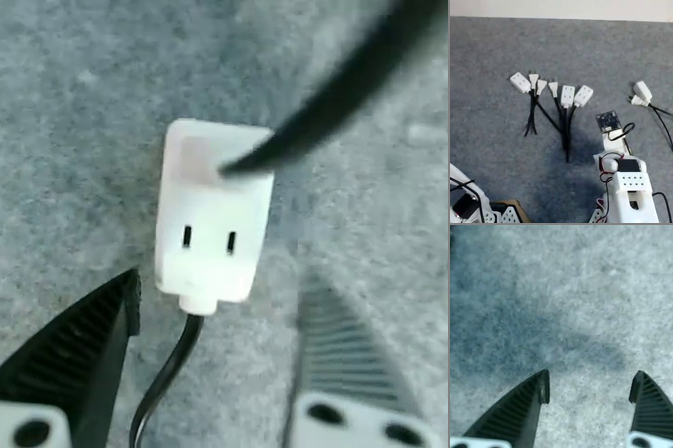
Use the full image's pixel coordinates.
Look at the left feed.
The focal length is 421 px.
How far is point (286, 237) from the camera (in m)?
0.146
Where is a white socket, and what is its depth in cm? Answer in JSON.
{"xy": [210, 234], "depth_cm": 12.1}
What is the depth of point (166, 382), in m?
0.154
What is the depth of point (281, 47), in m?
0.133
